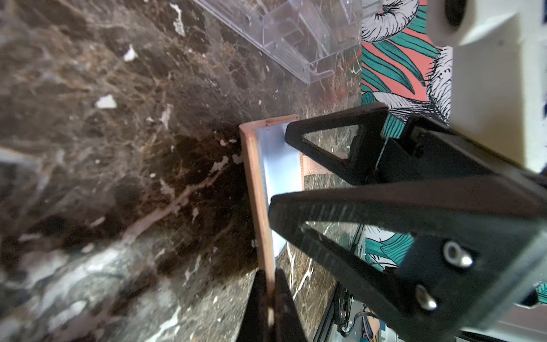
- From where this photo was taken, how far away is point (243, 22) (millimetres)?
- 134 millimetres
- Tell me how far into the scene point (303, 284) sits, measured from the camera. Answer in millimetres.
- 251 millimetres
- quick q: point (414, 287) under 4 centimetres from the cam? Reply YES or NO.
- NO
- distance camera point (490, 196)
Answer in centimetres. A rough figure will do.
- 6 centimetres
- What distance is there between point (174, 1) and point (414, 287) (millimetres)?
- 155 millimetres
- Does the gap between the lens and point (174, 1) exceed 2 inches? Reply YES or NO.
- YES
